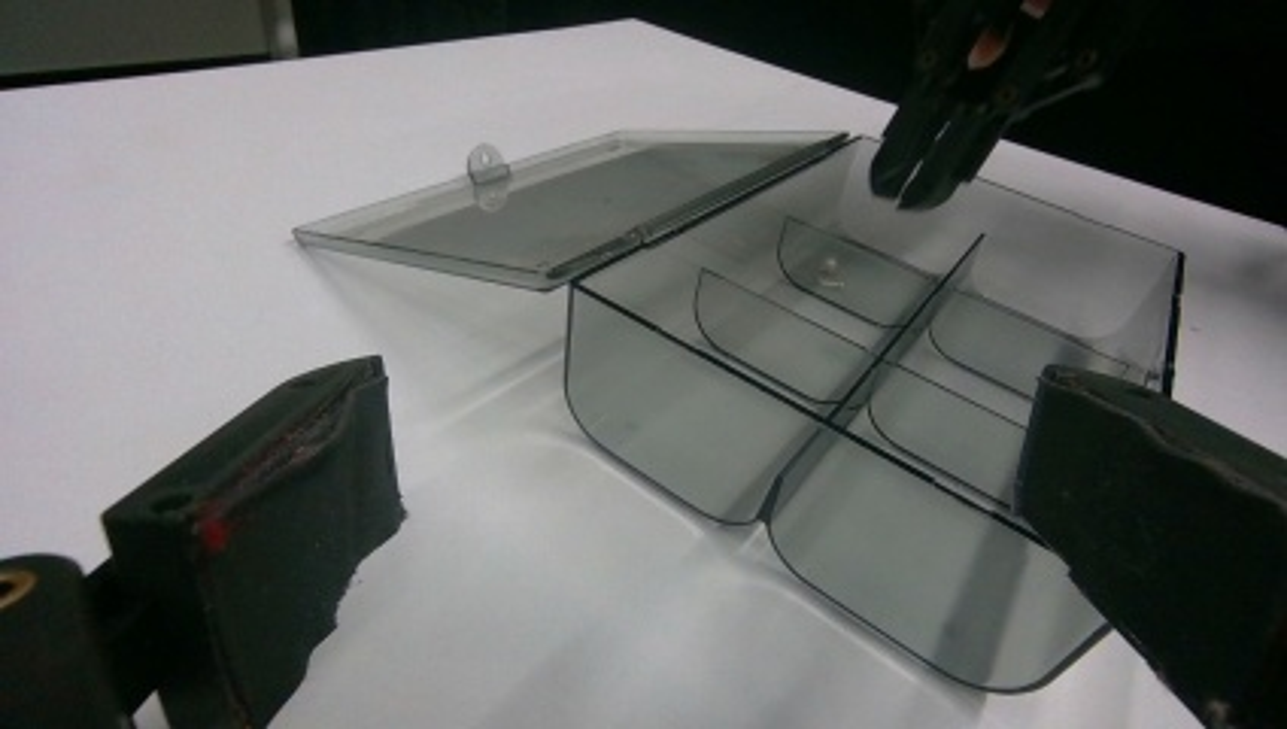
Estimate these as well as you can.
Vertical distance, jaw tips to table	5 cm
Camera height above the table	12 cm
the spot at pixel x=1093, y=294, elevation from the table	2 cm
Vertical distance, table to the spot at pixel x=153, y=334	0 cm
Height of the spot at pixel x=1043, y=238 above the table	3 cm
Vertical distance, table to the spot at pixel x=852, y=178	3 cm
